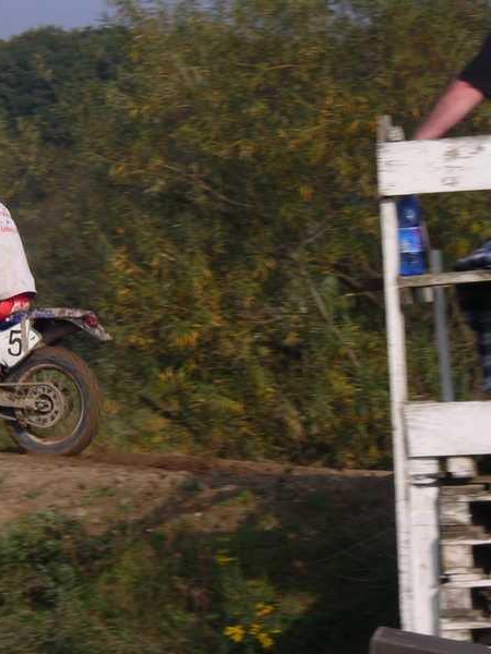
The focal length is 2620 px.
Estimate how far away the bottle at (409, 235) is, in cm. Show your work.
Edges: (410, 195), (413, 275)
True size: about 26.2 cm
Size in pixels = sqrt((413 - 410)^2 + (275 - 195)^2) = 80 px
Distance from the camera = focal length * true size / size in pixels = 2620 * 26.2 / 80 = 858.0 cm
